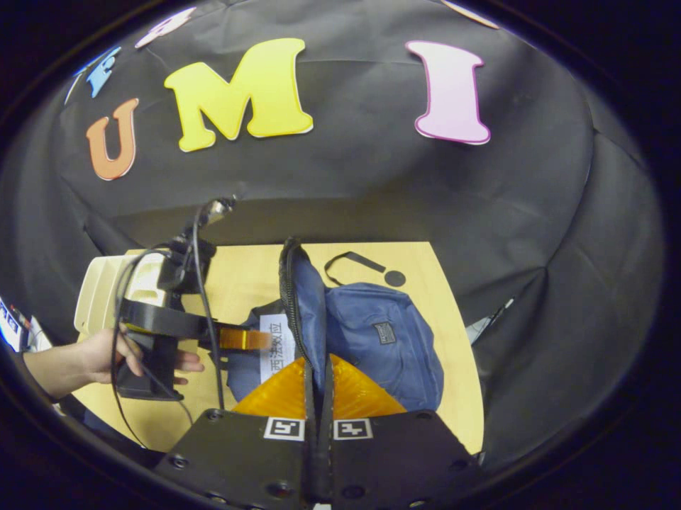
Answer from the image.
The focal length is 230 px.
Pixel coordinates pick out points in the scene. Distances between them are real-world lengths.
Between the point at (267, 159) and the point at (420, 154), what's the distance? Roughly is fine. Spell it out.
Thirty-five centimetres.
What depth would a depth sensor at the camera report for the point at (253, 399)? Roughly is fine. Spell it out.
Eight centimetres.
Is it the point at (335, 131) or the point at (488, 382) that's farther from the camera?
The point at (488, 382).
what's the gap in depth from the point at (428, 164) to the point at (452, 207)
Roughly is fine. Spell it out.
Ten centimetres.
What is the Euclidean distance between the point at (488, 382) and the point at (452, 207)? Roughly is fine. Spell it out.
One hundred four centimetres.
Please tell me the depth of the point at (420, 154) as seen from the camera. Roughly is fine. Spell it out.
Forty-seven centimetres.
